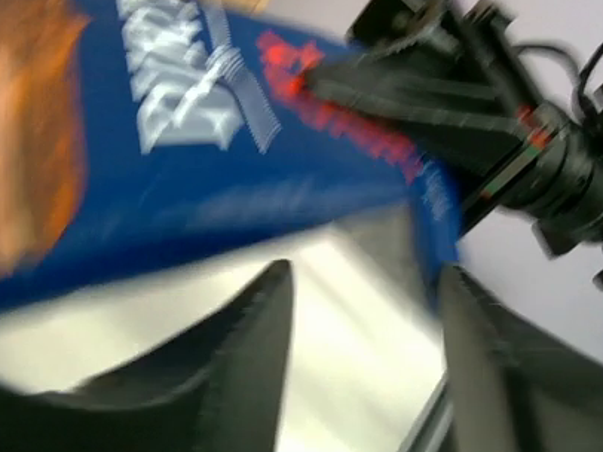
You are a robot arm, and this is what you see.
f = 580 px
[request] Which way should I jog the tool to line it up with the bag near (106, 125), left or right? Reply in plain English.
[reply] Left, that's it.
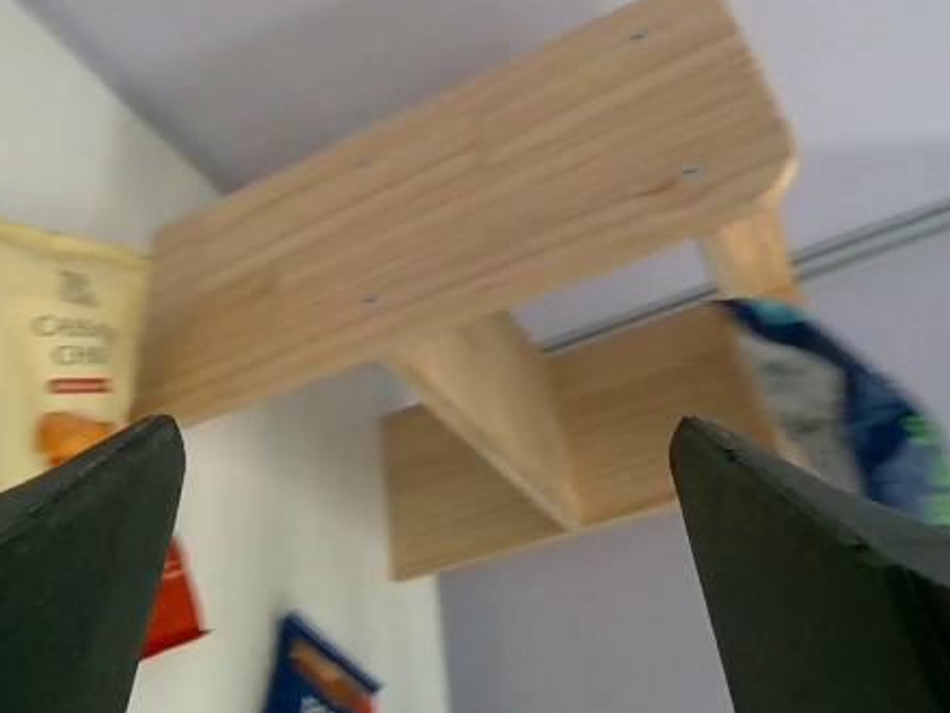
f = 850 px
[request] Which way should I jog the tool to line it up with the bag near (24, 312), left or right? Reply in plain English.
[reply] Left, that's it.
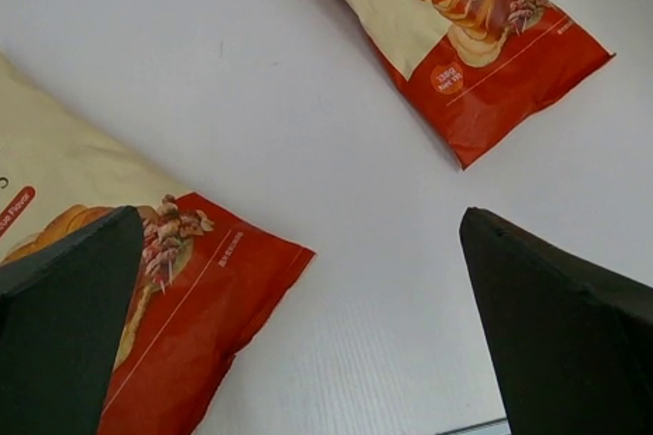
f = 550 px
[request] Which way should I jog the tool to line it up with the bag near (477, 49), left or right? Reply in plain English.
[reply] Right, that's it.
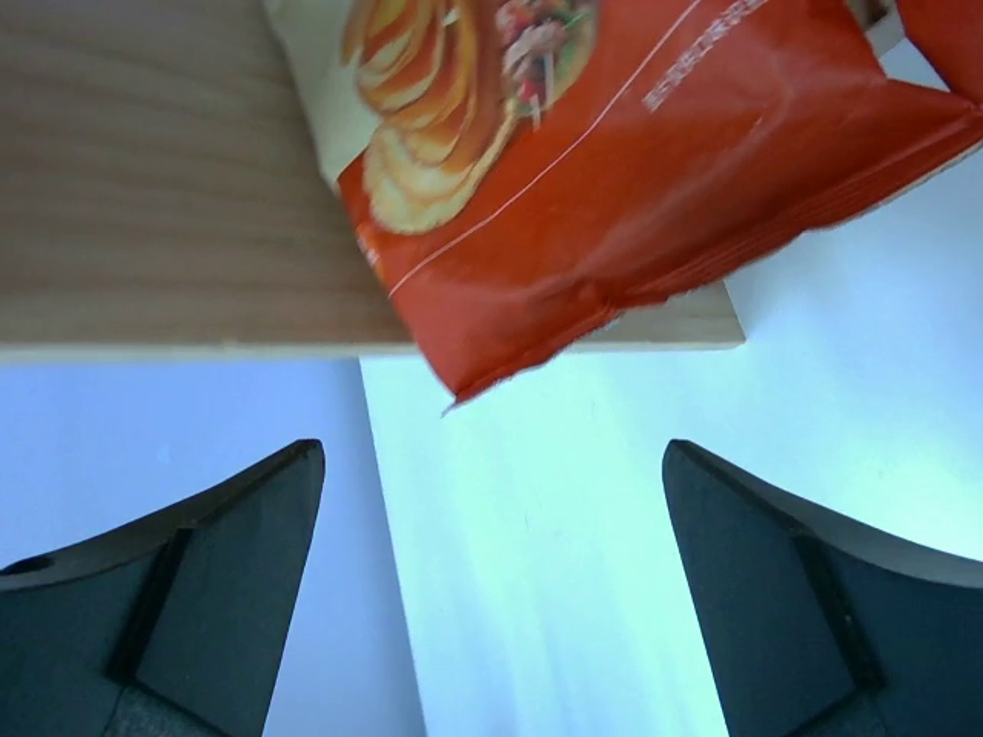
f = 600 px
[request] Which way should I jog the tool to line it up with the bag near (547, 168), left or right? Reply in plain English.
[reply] Right, that's it.
